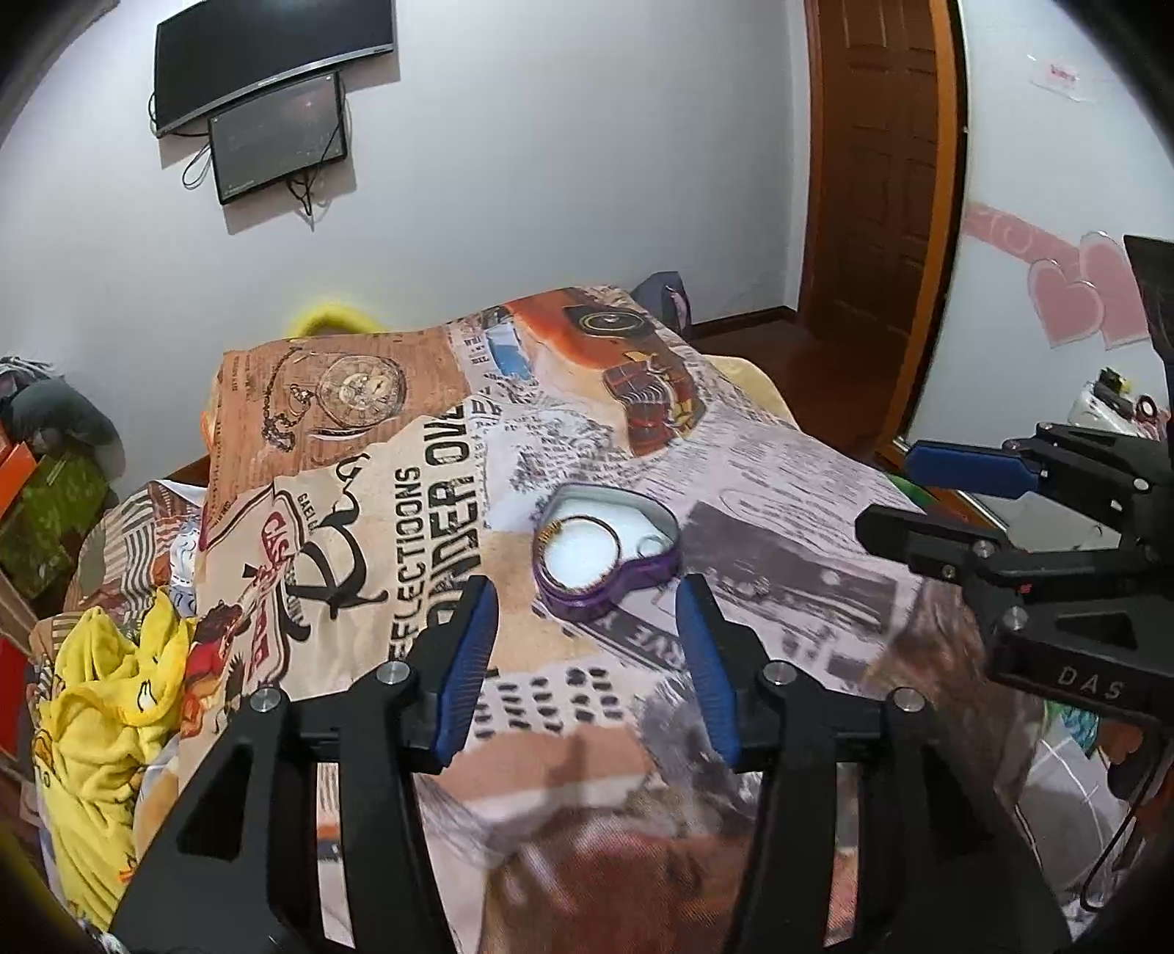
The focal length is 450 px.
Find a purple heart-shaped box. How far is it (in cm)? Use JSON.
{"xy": [596, 601], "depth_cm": 26.9}
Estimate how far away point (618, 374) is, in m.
0.607
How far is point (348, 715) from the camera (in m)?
0.063
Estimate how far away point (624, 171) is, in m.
1.323
